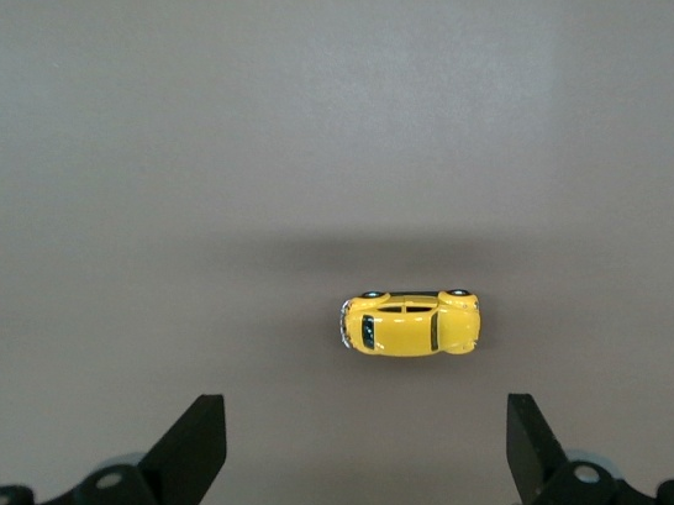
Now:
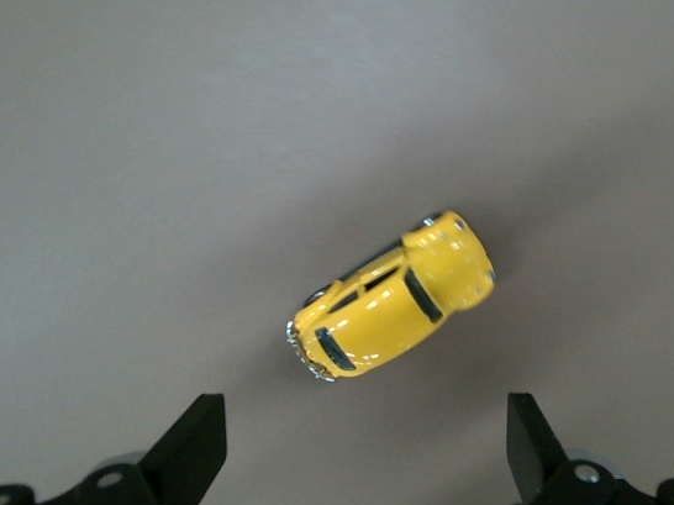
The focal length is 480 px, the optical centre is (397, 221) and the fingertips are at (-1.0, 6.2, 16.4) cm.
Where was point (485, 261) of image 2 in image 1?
[476, 333]
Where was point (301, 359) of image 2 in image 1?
[340, 326]
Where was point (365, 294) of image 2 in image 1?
[405, 312]
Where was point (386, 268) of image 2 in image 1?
[424, 305]
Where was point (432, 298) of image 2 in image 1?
[438, 336]
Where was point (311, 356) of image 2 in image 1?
[348, 327]
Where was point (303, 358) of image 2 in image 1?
[341, 326]
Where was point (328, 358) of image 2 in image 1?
[361, 334]
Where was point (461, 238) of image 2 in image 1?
[471, 313]
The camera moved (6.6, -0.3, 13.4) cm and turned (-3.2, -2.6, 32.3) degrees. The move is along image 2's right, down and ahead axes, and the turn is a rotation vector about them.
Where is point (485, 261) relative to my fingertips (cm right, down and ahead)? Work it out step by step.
Match in image 1: (476, 333)
Lens distortion: small
Without the rotation = (476, 333) rotated by (3.2, 2.6, -32.3) degrees = (537, 242)
Disparity in x = 537 - 485 = 52 px
Pixels from centre = 537 - 397 = 140 px
Depth = (focal length × move right - pixels from centre × move ahead) / disparity = (480 × 6.6 - 140 × 13.4) / 52 = (3168 - 1876) / 52 = 1292 / 52 = 24.8 cm
Right of the camera = (x - centre x) × depth / focal length = (485 - 397) × 24.8 / 480 = 4.5 cm
Down from the camera = (y - centre y) × depth / focal length = (261 - 221) × 24.8 / 480 = 2.1 cm
From the fingertips = (right, down, depth) - fingertips = (4.5, 2.1, 24.8) - (-1.0, 6.2, 16.4) = (5.5, -4.1, 8.4) cm
Is that point where the fingertips would close? no
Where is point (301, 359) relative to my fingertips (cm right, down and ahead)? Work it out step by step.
Match in image 1: (340, 326)
Lens distortion: small
Without the rotation = (340, 326) rotated by (3.2, 2.6, -32.3) degrees = (418, 307)
Disparity in x = 418 - 301 = 117 px
Pixels from centre = 418 - 397 = 21 px
Depth = (focal length × move right - pixels from centre × move ahead) / disparity = (480 × 6.6 - 21 × 13.4) / 117 = (3168 - 281.4) / 117 = 2886.6 / 117 = 24.7 cm
Right of the camera = (x - centre x) × depth / focal length = (301 - 397) × 24.7 / 480 = -4.9 cm
Down from the camera = (y - centre y) × depth / focal length = (359 - 221) × 24.7 / 480 = 7.1 cm
From the fingertips = (right, down, depth) - fingertips = (-4.9, 7.1, 24.7) - (-1.0, 6.2, 16.4) = (-3.9, 0.9, 8.3) cm
Is that point where the fingertips would close? no
